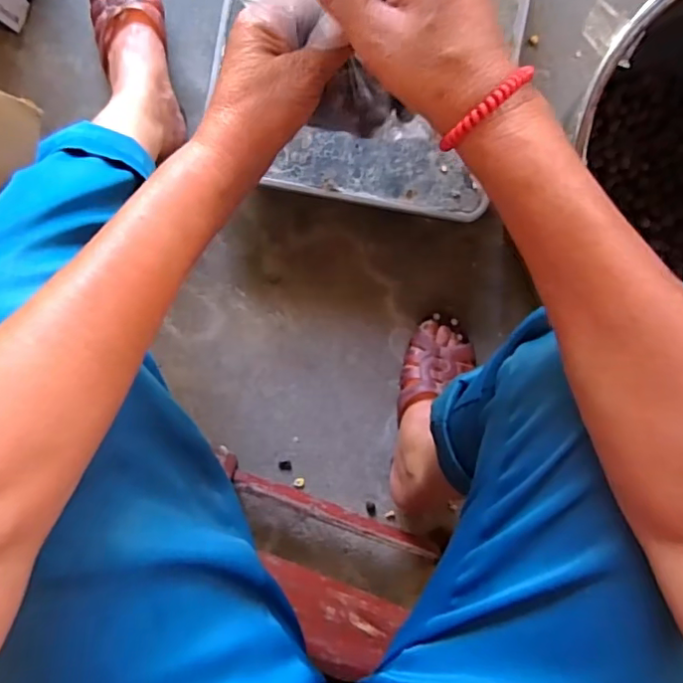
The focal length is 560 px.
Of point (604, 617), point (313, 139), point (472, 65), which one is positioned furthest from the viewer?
point (313, 139)

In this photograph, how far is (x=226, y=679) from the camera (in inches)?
14.01

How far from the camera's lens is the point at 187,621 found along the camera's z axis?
34.2cm

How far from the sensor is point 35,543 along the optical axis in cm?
26.4

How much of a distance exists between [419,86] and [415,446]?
44.2cm

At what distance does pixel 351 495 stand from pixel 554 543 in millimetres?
429

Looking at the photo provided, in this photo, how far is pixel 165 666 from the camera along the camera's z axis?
334mm

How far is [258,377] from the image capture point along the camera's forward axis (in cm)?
70.6

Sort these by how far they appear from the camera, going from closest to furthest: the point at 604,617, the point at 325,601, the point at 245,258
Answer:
the point at 604,617 → the point at 325,601 → the point at 245,258

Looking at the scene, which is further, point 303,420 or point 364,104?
point 303,420

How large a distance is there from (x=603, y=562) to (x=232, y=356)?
0.484 metres

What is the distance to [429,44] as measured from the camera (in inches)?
8.81

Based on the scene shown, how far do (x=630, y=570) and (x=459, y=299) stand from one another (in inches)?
16.45

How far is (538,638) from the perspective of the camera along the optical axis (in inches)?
13.11

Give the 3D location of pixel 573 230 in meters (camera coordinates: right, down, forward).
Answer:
(0.097, -0.048, 0.236)

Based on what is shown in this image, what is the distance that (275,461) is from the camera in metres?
0.720

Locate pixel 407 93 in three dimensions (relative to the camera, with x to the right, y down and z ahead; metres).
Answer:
(0.029, -0.110, 0.237)

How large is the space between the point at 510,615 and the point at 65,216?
0.355 m

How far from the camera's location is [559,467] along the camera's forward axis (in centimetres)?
31.7

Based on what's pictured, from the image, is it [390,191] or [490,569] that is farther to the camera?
[390,191]

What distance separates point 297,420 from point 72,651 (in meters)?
0.428

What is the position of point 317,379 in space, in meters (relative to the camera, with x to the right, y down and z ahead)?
(-0.031, 0.043, 0.714)

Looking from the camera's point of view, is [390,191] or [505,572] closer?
[505,572]
